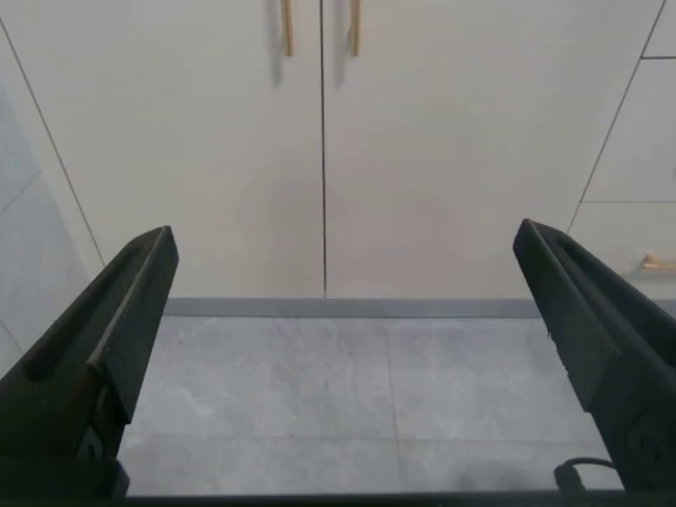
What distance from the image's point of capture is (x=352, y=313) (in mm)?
993

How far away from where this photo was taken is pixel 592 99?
0.65m

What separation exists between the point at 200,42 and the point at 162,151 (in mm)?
175

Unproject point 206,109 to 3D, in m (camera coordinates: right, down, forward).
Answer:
(-0.186, -0.203, 0.634)

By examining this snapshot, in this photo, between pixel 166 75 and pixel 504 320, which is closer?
pixel 166 75

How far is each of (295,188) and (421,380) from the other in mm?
448

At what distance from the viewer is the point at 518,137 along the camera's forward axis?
68.2 centimetres

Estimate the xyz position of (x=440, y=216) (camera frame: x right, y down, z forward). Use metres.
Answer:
(0.170, -0.062, 0.775)

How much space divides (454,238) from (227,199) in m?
0.40

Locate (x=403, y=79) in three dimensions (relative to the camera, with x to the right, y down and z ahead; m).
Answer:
(0.087, -0.234, 0.621)

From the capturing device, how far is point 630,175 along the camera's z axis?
2.439ft

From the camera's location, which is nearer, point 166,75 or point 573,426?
point 166,75

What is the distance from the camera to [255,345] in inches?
36.69

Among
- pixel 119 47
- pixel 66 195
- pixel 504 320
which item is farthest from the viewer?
pixel 504 320

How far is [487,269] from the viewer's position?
86.1 centimetres

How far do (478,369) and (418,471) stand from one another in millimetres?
247

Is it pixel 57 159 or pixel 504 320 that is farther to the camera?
pixel 504 320

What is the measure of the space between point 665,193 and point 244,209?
2.286ft

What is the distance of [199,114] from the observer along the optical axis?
2.099ft

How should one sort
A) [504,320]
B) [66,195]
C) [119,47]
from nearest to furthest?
[119,47], [66,195], [504,320]

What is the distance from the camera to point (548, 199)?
29.81 inches

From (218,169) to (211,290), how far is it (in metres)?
0.27

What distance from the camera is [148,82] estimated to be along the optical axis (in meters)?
0.61
